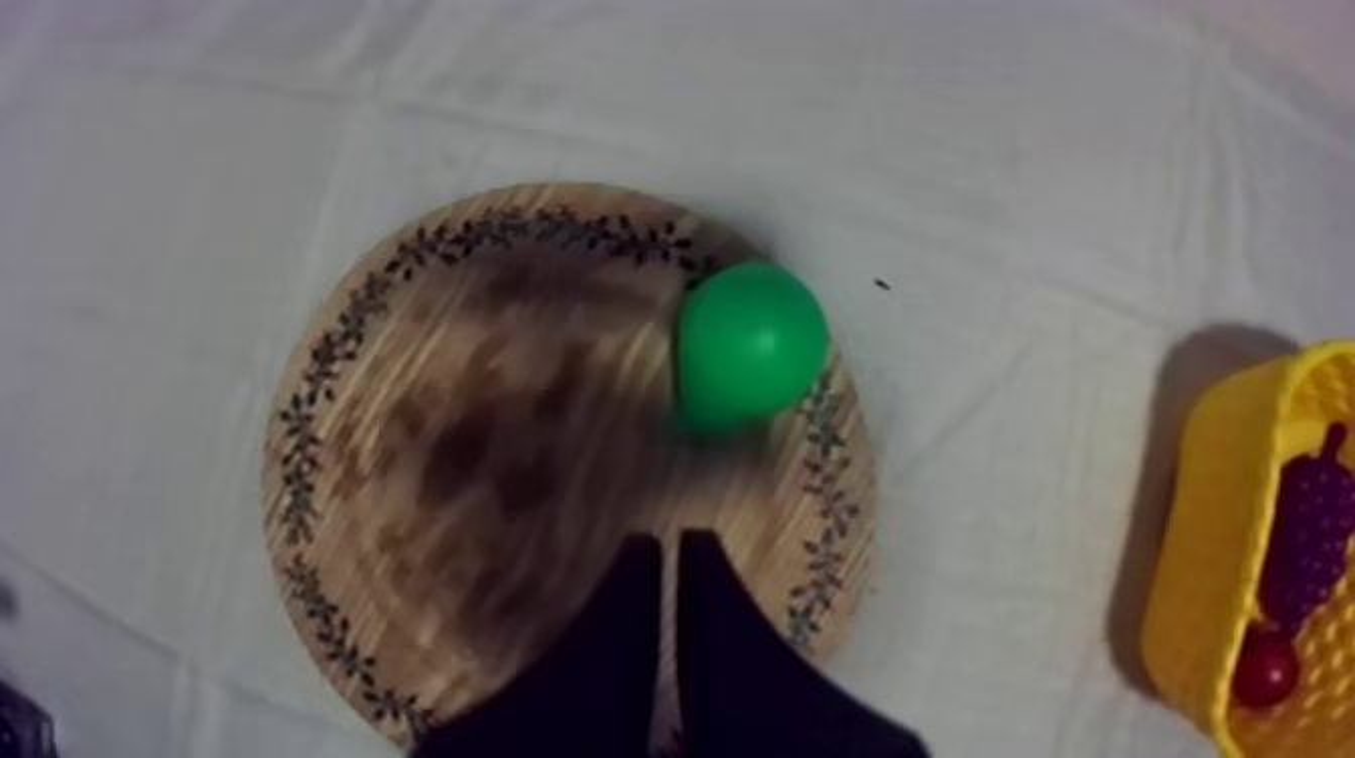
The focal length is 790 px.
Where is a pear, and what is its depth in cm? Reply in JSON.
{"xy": [749, 343], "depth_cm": 31.2}
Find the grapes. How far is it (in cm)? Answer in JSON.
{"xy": [1311, 515], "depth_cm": 34.2}
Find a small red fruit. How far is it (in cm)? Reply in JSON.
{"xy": [1267, 668], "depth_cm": 34.4}
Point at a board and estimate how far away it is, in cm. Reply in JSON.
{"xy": [464, 464], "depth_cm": 37.0}
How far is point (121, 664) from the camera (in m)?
0.351
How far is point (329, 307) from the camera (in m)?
0.367
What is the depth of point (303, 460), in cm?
36.3
